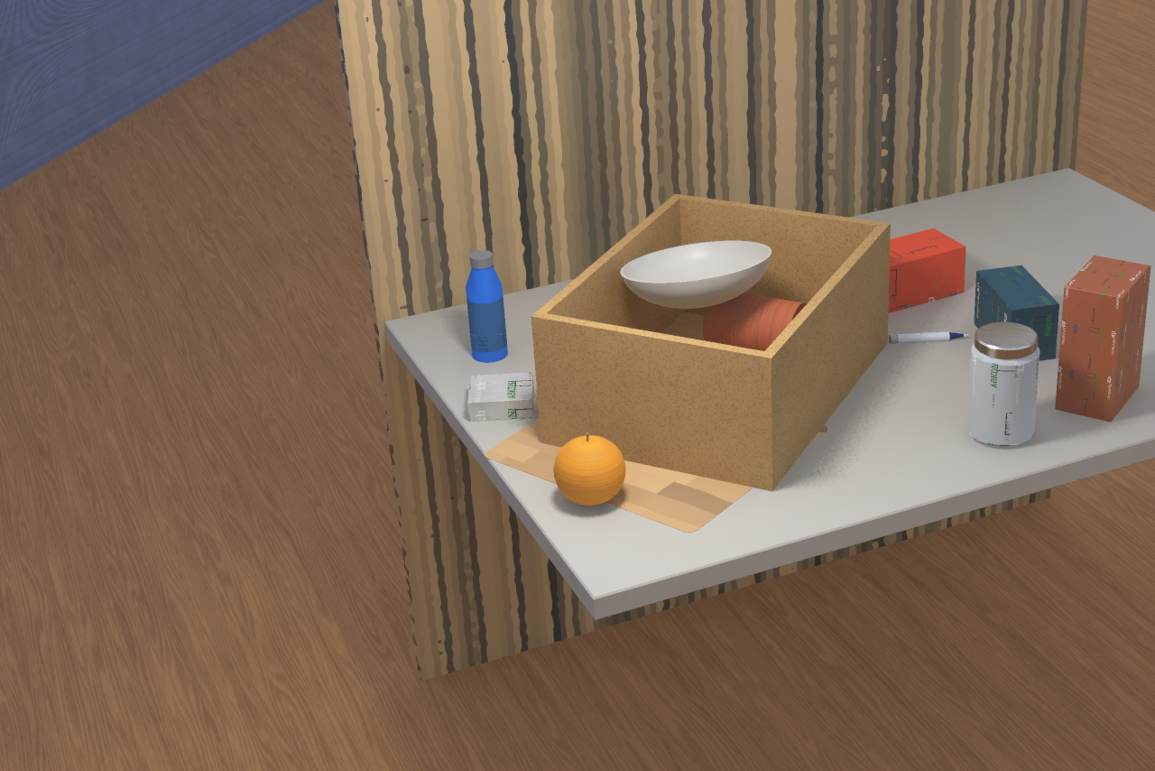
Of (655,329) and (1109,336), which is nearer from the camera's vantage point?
(1109,336)

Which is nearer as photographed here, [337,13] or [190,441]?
[337,13]

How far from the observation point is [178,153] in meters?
4.968

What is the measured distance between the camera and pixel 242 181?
4.746m

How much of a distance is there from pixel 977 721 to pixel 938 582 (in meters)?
0.358

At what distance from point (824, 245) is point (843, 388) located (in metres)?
0.211

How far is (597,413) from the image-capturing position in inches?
82.89

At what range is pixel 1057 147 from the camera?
9.262ft

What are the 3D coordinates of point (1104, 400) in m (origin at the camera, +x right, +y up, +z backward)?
(0.624, -0.018, -2.123)

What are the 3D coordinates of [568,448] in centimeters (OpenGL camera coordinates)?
(-1.1, -7.0, -201.2)

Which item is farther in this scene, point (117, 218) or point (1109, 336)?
point (117, 218)

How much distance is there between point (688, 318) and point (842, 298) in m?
0.340

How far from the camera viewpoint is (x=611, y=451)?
200.6cm

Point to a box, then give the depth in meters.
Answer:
(1102, 338), 2.090 meters

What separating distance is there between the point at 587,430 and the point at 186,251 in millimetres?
2454

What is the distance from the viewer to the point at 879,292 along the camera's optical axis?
7.461 feet

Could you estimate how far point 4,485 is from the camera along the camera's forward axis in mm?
3396

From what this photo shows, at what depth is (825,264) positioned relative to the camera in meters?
2.322
